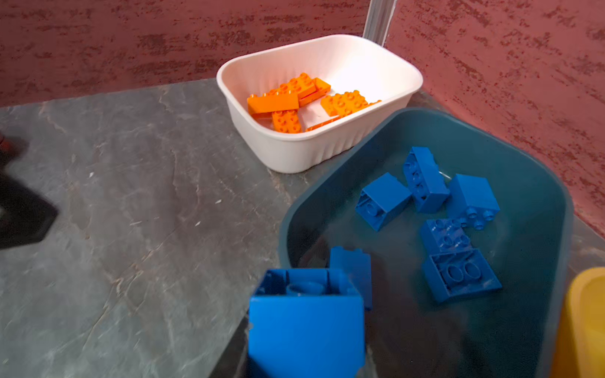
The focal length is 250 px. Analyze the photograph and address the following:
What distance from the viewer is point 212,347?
18.8 cm

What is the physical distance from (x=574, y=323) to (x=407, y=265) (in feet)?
0.341

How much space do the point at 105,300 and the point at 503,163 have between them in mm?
376

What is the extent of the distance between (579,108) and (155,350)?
1.539 ft

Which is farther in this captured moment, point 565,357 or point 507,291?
point 507,291

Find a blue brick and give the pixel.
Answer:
(306,331)

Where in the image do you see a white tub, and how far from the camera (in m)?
[296, 153], 0.253 m

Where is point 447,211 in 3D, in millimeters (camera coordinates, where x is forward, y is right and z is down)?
(267, 153, 21)

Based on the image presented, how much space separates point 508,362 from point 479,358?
2.8 centimetres

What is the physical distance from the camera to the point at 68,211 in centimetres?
24.2

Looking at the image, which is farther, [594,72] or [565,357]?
[594,72]

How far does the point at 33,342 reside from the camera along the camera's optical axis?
0.593 feet

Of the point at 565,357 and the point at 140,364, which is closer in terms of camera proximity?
the point at 565,357

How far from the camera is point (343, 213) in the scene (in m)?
0.257

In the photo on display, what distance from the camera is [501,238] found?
0.253m

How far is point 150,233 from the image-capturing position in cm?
23.6

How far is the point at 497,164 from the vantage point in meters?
0.257

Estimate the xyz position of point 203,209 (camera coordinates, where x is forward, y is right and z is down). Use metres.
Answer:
(0.255, -0.101, 0.019)

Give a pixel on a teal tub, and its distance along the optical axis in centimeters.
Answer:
(286, 230), 17.2 centimeters

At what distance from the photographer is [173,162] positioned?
0.948 feet
